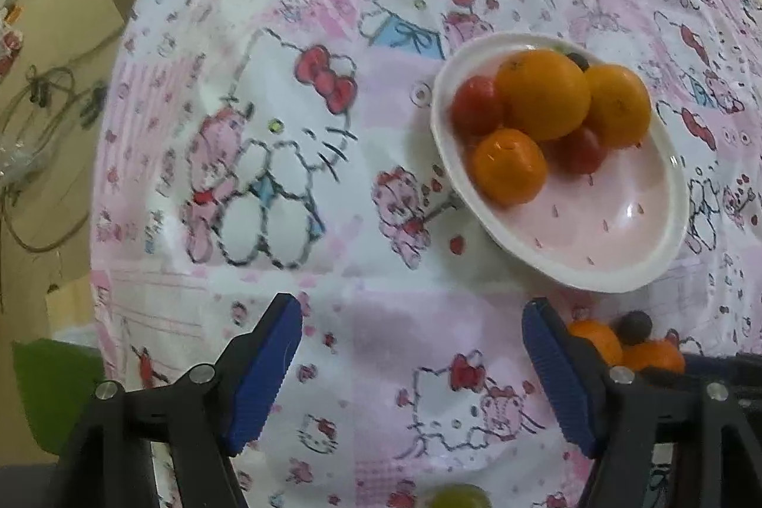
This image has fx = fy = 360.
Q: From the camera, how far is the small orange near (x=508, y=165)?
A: Roughly 18.6cm
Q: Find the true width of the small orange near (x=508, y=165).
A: Roughly 4.2cm
